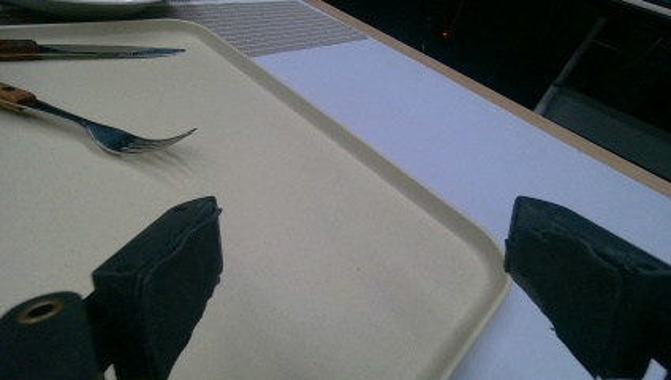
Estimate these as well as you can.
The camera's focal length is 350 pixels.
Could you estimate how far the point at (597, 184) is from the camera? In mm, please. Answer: ~310 mm
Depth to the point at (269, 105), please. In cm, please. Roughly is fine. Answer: ~29 cm
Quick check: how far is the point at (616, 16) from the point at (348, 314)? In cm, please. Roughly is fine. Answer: ~124 cm
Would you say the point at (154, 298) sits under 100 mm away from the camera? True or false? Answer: true
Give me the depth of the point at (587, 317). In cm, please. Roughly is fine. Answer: ~7 cm
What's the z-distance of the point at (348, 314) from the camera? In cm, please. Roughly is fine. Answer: ~16 cm
